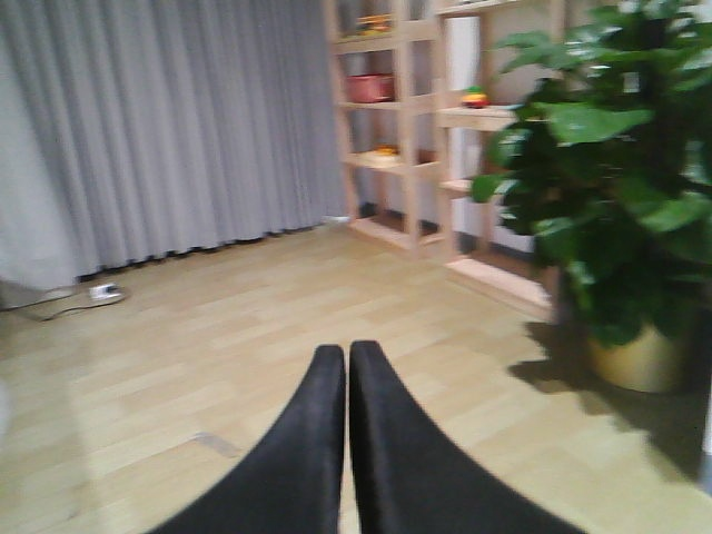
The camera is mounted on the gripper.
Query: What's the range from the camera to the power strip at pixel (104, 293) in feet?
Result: 9.0
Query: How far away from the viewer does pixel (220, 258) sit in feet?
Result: 10.4
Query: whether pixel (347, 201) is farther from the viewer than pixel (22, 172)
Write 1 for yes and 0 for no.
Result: 1
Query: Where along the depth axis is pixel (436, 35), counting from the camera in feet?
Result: 8.3
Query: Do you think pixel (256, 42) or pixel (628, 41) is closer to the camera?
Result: pixel (628, 41)
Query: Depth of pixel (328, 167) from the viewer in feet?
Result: 11.5
